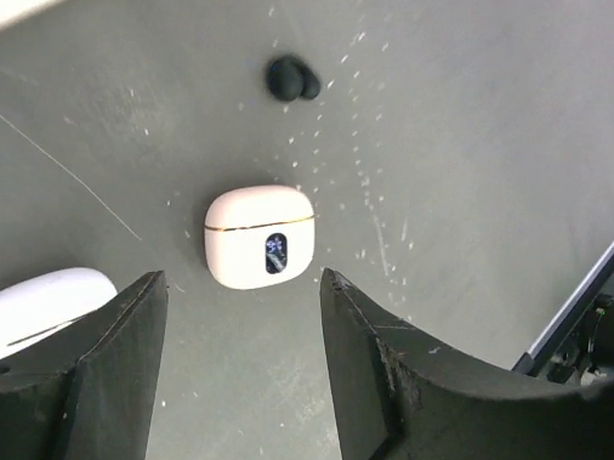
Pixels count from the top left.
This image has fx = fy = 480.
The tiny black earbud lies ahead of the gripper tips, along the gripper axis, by 0.107 meters.
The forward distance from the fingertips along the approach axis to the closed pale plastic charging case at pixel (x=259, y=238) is 0.044 meters.
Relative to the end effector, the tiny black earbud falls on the right.
